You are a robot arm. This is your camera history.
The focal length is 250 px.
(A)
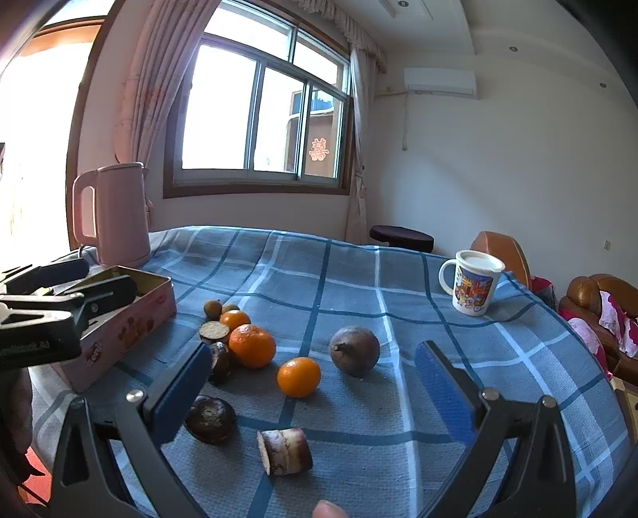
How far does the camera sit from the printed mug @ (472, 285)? 34.2 cm
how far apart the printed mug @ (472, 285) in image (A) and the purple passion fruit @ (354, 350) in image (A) 26.7 cm
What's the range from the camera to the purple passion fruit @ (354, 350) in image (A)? 21.1 cm
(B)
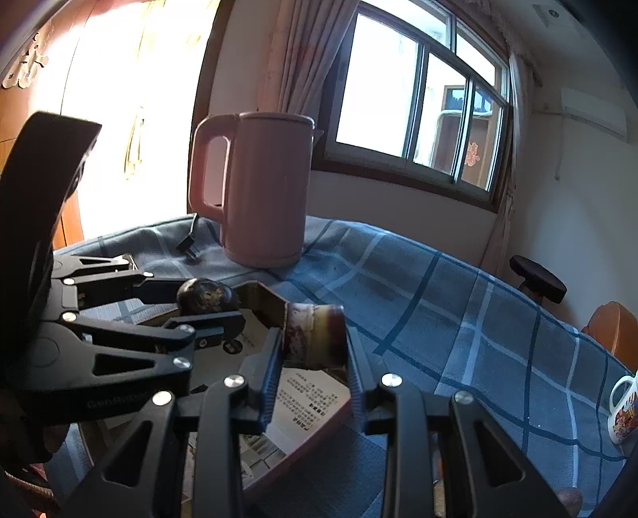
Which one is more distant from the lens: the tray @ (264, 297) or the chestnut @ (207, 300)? the tray
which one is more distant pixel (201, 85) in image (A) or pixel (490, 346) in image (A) pixel (201, 85) in image (A)
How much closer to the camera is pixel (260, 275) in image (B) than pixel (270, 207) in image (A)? 136.0 cm
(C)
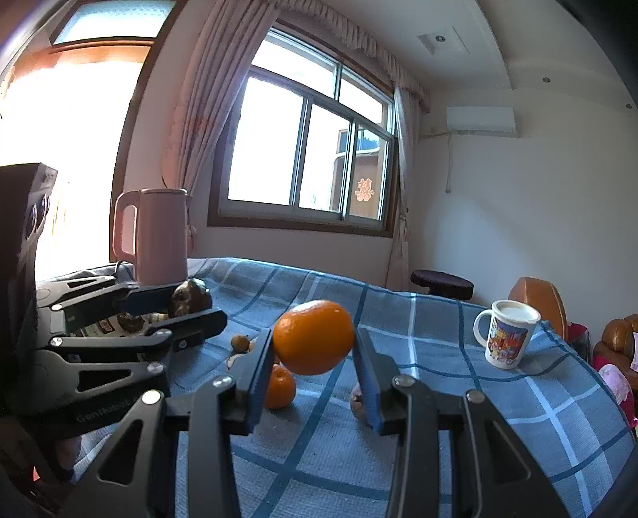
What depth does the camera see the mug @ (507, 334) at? 28.0 cm
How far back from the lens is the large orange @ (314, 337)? 10.0 cm
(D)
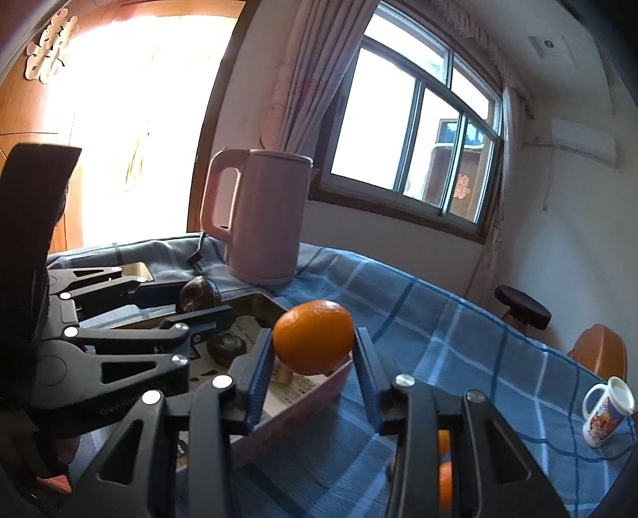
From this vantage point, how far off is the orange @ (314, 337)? 10.0 cm
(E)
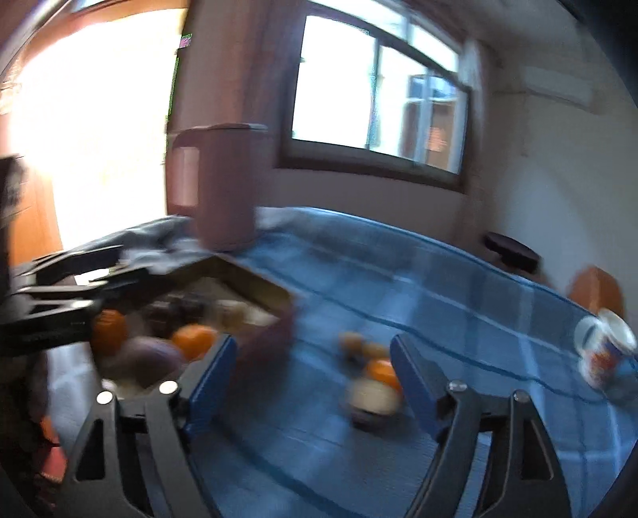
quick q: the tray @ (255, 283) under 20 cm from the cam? no
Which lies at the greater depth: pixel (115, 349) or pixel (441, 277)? pixel (441, 277)
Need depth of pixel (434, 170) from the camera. 170.4 cm
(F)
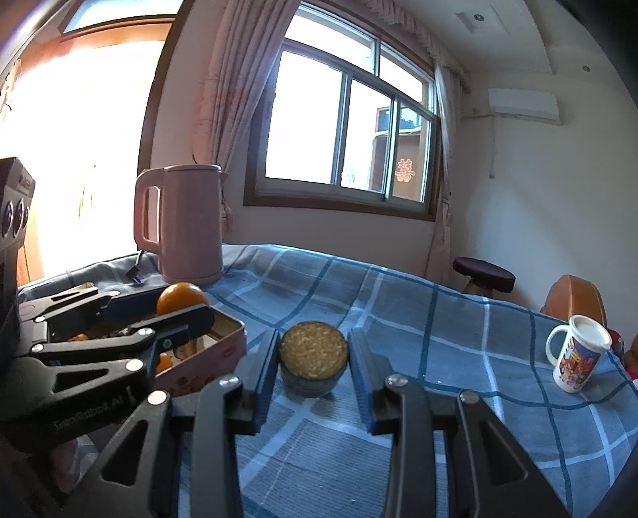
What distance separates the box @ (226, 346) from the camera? 21.7 cm
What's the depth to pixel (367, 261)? 180.6 cm
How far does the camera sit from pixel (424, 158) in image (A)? 212.0 cm
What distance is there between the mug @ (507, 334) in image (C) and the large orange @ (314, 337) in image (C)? 35.8 cm
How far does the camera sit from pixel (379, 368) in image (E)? 18.5 cm
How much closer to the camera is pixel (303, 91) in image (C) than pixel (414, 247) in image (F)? 72.3 cm
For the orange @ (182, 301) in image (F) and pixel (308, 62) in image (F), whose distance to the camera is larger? pixel (308, 62) in image (F)
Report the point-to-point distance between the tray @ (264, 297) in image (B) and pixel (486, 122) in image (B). 231.8 cm
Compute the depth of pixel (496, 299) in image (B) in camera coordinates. 28.5 cm
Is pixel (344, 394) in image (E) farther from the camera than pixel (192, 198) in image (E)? no
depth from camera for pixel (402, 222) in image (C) 237.3 cm
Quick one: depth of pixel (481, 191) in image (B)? 164.0 cm
